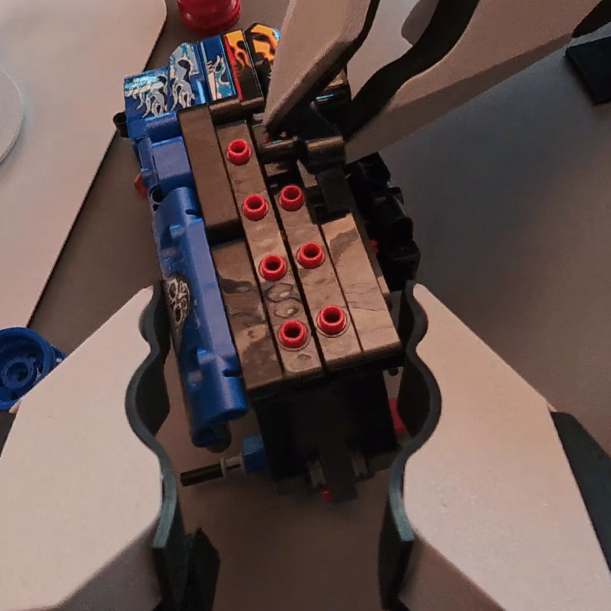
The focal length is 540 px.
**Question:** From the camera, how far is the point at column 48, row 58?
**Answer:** 27.1 centimetres

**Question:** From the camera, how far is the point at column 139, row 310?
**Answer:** 11.7 centimetres

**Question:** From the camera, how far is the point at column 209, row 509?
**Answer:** 17.8 centimetres

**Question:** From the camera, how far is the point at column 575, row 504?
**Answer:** 7.4 centimetres

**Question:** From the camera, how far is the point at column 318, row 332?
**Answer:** 10.9 centimetres

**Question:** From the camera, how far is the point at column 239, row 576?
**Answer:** 16.8 centimetres

